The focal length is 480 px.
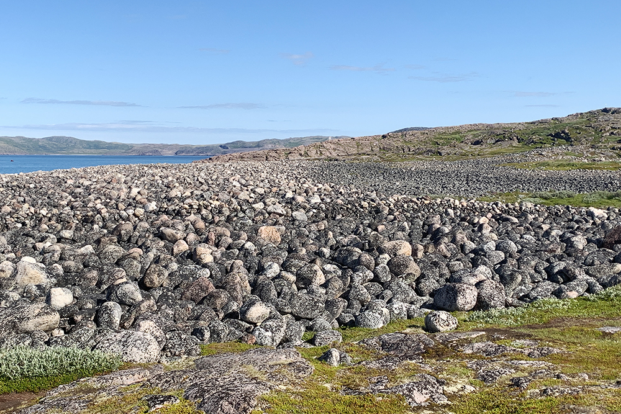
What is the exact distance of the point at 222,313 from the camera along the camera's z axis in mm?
12008

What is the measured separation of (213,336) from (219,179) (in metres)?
29.1

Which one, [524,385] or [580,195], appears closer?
[524,385]

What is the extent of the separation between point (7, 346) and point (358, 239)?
12532 millimetres

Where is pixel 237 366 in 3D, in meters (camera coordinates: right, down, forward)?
(-1.23, 2.69, 8.18)

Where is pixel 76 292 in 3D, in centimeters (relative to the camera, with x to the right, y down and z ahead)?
(-614, 224, 1269)

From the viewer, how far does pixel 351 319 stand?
1184 cm

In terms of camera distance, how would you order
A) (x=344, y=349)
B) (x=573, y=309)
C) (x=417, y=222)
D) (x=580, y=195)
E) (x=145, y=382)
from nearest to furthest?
1. (x=145, y=382)
2. (x=344, y=349)
3. (x=573, y=309)
4. (x=417, y=222)
5. (x=580, y=195)

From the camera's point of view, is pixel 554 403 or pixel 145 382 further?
pixel 145 382

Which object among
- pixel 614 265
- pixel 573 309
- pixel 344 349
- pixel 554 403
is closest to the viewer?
pixel 554 403

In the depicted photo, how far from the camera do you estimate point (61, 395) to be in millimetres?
7297

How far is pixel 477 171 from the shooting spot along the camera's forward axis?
6359 centimetres

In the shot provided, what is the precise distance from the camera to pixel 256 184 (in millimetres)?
35000

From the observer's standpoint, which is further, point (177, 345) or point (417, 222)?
point (417, 222)

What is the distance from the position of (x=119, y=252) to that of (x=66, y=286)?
9.51 ft

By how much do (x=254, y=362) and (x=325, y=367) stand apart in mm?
1227

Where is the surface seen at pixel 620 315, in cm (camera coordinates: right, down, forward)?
(759, 266, 1188)

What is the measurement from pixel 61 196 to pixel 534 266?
2453cm

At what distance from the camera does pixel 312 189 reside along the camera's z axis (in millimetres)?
33594

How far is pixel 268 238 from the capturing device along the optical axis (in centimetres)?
1939

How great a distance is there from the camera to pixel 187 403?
6723mm

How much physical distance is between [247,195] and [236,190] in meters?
3.02

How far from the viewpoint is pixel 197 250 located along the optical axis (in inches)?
640
